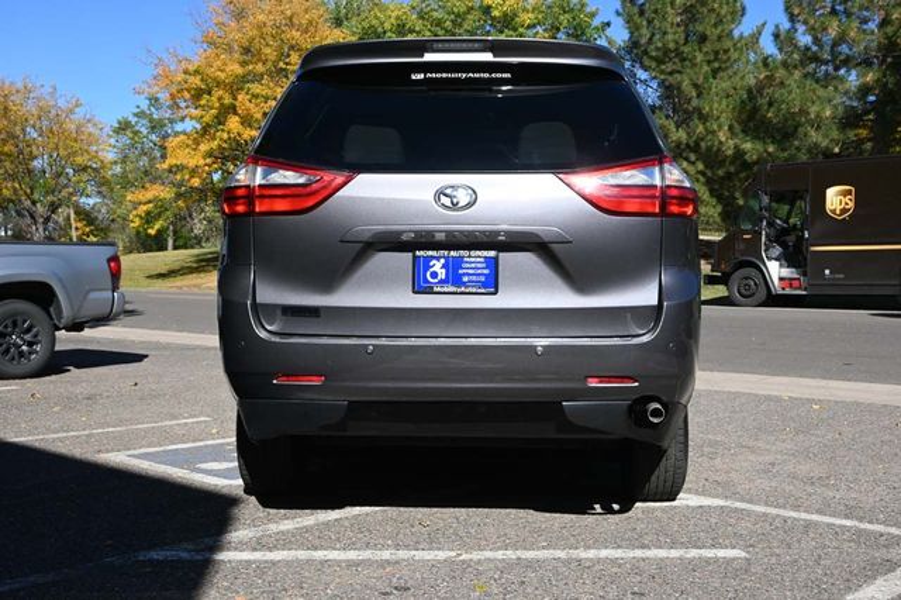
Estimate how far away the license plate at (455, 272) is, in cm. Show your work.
Opposite edges: (412, 272), (498, 272)
Actual span: about 30.8 cm
Apparent span = 498 - 412 = 86 px
Focal length: about 1020 px
Distance from the camera = focal length * actual span / apparent span = 1020 * 30.8 / 86 = 365.3 cm
